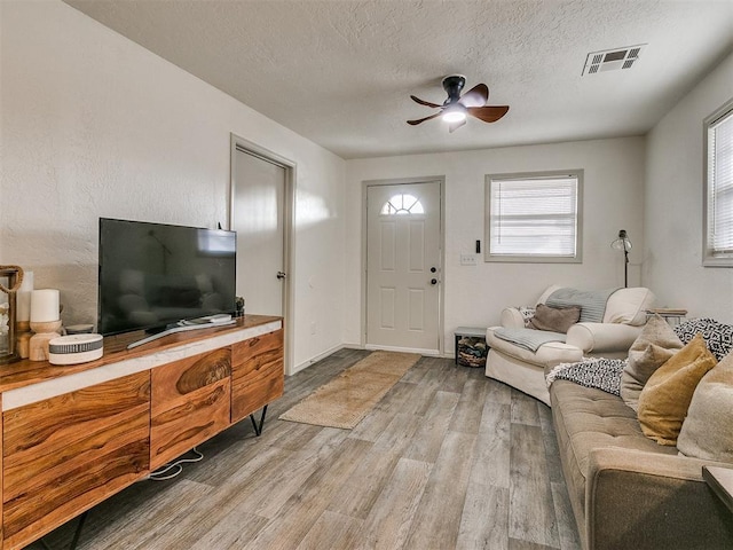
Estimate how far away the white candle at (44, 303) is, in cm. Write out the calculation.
Edge pixels: (44, 288), (44, 323)
True span ~ 13.8 cm
Span in pixels = 323 - 288 = 35 px
Focal length ~ 400 px
Distance from the camera = focal length * true span / span in pixels = 400 * 13.8 / 35 = 157.7 cm
